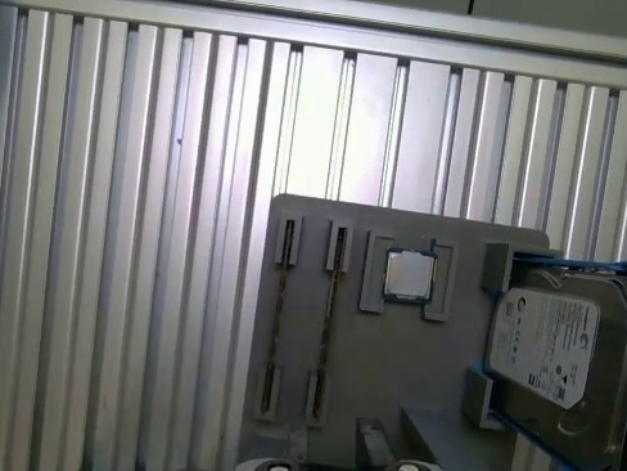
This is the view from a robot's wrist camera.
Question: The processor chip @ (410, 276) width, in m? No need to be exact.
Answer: About 0.03 metres.

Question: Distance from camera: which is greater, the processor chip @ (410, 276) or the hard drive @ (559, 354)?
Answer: The processor chip.

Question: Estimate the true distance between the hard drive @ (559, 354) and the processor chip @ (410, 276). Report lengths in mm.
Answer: About 111 millimetres.

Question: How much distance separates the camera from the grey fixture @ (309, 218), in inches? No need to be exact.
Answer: About 14 inches.

